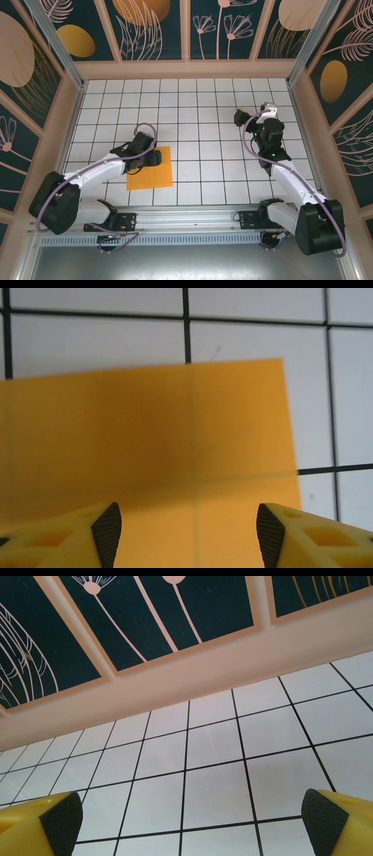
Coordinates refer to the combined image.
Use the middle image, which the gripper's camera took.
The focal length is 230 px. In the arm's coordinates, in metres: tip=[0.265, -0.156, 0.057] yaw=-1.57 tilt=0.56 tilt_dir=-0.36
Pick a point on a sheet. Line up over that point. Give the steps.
Sheet: at (175, 434)
Spot straight below the gripper: (172, 491)
Offset right in the image ≈ 0.002 m
Offset up in the image ≈ 0.033 m
Image right, in the arm's axes = (cos(yaw), sin(yaw)) = (cos(-1.57), sin(-1.57)) = (0.001, -1.000)
Image up, in the arm's axes = (-sin(yaw), cos(yaw)) = (1.000, 0.001)
Move = offset right × image right + offset up × image up = 0.002 × (0.001, -1.000) + 0.033 × (1.000, 0.001) = (0.033, -0.002) m
Target = tip + move = (0.265, -0.156) + (0.033, -0.002) = (0.298, -0.158) m
Length of the move = √(0.033² + (-0.002)²) = 0.033 m
Lined up before moving (within 0.02 m)? 0.033 ≥ 0.02, so no
